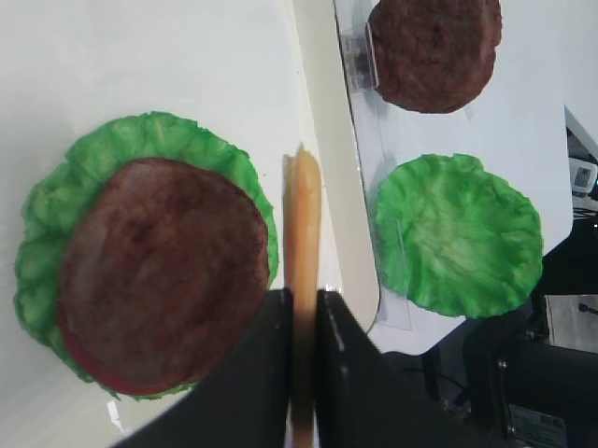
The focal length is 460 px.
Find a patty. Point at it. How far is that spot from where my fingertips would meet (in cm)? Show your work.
Where the fingertips would meet: pixel (304, 309), depth ≈ 12.1 cm
Patty: pixel (164, 273), depth ≈ 17.8 cm
Ahead = object depth - fingertip depth = 17.8 - 12.1 = 5.7 cm
Right of the fingertips ≈ -5.3 cm
Down from the fingertips ≈ -0.1 cm
Total distance = √(ahead² + right² + down²) = √(5.7² + (-5.3)² + (-0.1)²) = 7.8 cm
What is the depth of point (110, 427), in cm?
20.6
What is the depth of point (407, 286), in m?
0.337
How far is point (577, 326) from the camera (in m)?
2.642
